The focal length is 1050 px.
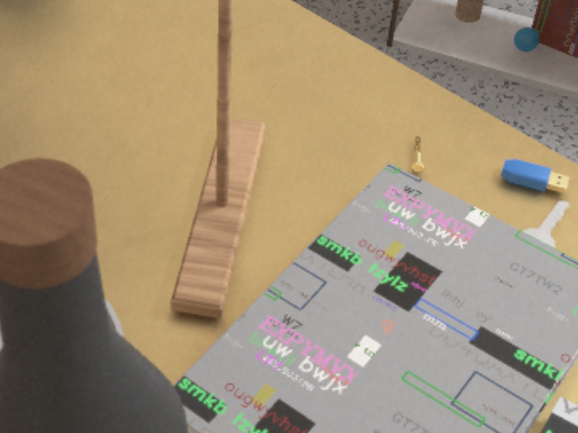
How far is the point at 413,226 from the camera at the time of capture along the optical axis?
0.64m

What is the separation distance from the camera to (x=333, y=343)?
57.6 centimetres

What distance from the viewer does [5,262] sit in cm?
25.7

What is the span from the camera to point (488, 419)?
55.2 cm

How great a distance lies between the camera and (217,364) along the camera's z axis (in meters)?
0.56

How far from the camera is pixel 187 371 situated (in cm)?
58.5

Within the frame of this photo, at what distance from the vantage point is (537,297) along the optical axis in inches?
23.89
